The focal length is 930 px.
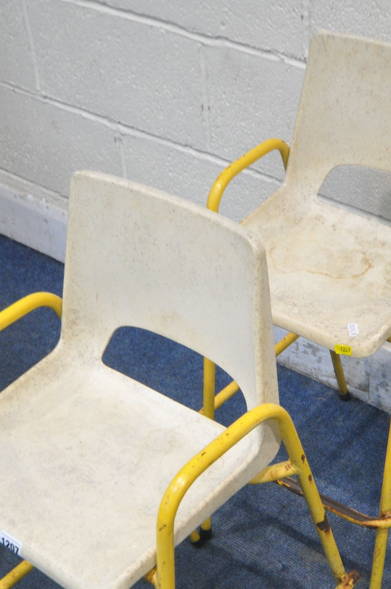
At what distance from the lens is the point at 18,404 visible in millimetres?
1457

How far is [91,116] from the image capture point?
2.51 m

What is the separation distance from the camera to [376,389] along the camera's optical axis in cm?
217

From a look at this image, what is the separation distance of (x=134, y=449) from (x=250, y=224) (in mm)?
599

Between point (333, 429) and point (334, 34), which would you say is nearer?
point (334, 34)

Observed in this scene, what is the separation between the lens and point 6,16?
2.57 metres

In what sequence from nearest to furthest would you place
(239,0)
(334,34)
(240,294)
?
(240,294) < (334,34) < (239,0)

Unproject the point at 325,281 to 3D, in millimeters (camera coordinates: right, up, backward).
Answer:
(229, 23, -1644)

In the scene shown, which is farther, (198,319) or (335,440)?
(335,440)

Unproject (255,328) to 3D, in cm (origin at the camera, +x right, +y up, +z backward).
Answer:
(8, -4, -120)

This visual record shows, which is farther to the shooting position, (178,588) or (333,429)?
(333,429)

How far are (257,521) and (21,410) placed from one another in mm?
681

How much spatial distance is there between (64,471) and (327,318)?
1.64 feet

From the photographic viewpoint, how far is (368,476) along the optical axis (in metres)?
2.00

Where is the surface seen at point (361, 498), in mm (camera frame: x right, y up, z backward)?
(355, -437, -1945)

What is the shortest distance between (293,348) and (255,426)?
3.83ft

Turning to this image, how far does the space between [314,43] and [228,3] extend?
39 centimetres

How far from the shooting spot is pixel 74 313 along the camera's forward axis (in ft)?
4.93

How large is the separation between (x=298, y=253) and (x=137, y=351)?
83 centimetres

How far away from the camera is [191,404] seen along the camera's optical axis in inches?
88.9

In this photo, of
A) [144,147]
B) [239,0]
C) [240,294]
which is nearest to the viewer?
[240,294]

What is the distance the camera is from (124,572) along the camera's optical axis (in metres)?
1.15

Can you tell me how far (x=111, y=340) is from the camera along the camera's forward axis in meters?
2.57
